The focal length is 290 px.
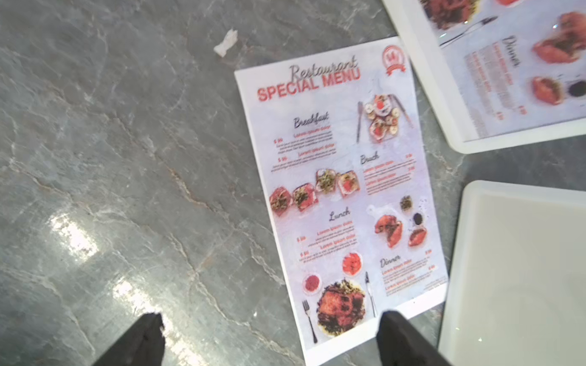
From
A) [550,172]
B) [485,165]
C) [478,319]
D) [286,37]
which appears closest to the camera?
[286,37]

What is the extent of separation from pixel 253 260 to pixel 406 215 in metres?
0.130

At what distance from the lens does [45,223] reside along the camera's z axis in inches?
6.04

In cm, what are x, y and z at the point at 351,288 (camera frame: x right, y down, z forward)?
(4.4, 7.5, 23.1)

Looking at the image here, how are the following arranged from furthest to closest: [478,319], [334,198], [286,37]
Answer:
[478,319] → [334,198] → [286,37]

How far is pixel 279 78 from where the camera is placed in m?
0.198

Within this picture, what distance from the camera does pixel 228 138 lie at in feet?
0.618

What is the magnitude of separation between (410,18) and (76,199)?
0.255 meters

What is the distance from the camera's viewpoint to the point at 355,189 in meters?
0.226

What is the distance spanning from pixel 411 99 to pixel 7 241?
28.8 centimetres

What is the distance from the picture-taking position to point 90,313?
16.6 centimetres

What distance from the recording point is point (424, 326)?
0.855ft

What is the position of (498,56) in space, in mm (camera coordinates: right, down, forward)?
(133, -78, 198)

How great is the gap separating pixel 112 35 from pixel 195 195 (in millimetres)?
104

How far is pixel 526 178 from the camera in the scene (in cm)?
29.6

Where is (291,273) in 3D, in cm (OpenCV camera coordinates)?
(-0.2, 6.1, 21.2)

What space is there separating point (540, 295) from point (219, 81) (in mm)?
262

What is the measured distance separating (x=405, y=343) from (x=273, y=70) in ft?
0.546

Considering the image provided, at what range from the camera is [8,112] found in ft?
0.468

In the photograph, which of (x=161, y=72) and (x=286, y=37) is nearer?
(x=161, y=72)

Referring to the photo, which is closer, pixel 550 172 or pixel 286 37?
pixel 286 37

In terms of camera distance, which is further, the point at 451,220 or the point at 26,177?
the point at 451,220

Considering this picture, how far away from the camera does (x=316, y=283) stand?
220mm
